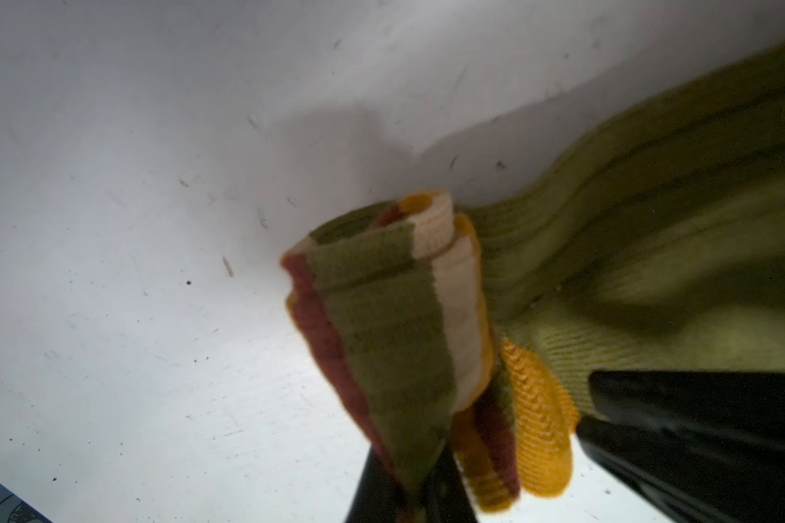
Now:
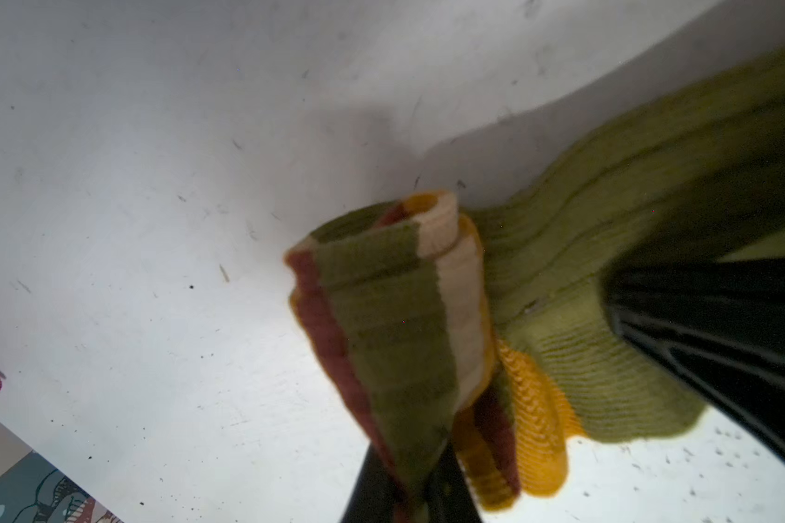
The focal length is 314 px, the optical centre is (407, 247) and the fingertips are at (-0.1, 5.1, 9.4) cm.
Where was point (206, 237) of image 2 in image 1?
[208, 227]
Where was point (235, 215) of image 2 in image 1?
[243, 202]
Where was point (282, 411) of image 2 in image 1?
[283, 417]
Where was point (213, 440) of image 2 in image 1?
[202, 453]
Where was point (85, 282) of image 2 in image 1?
[61, 280]
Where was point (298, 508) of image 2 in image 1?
out of view
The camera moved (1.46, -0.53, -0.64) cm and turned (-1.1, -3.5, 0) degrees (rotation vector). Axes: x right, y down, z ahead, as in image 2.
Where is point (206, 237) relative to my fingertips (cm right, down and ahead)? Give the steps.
In image 1: (208, 227)
Lens distortion: small
With the camera's turn undone = (208, 227) rotated by (1.1, 3.5, 0) degrees = (234, 222)
Shift in x = 234 - 206 = 28 px
Pixels from centre = 234 - 407 = -173 px
Depth = (focal length × move right - pixels from centre × move ahead) / shift = (314 × 1.46 - (-173) × (-0.64)) / 28 = (458.44 - 110.72) / 28 = 347.72 / 28 = 12.4 cm
Right of the camera = (x - centre x) × depth / focal length = (206 - 407) × 12.4 / 314 = -7.9 cm
Down from the camera = (y - centre y) × depth / focal length = (237 - 247) × 12.4 / 314 = -0.4 cm
Offset = (right, down, depth) - fingertips = (-7.9, -0.4, 12.4) - (-0.1, 5.1, 9.4) = (-7.8, -5.5, 3.0) cm
Would the fingertips close on that exact spot? no
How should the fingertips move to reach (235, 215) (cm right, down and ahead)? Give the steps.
In image 1: (243, 202)
Lens distortion: small
With the camera's turn undone = (243, 202) rotated by (1.1, 3.5, 0) degrees = (266, 197)
Shift in x = 266 - 235 = 31 px
Pixels from centre = 266 - 407 = -141 px
Depth = (focal length × move right - pixels from centre × move ahead) / shift = (314 × 1.46 - (-141) × (-0.64)) / 31 = (458.44 - 90.24) / 31 = 368.2 / 31 = 11.9 cm
Right of the camera = (x - centre x) × depth / focal length = (235 - 407) × 11.9 / 314 = -6.5 cm
Down from the camera = (y - centre y) × depth / focal length = (215 - 247) × 11.9 / 314 = -1.2 cm
Offset = (right, down, depth) - fingertips = (-6.5, -1.2, 11.9) - (-0.1, 5.1, 9.4) = (-6.4, -6.3, 2.5) cm
Would the fingertips close on that exact spot? no
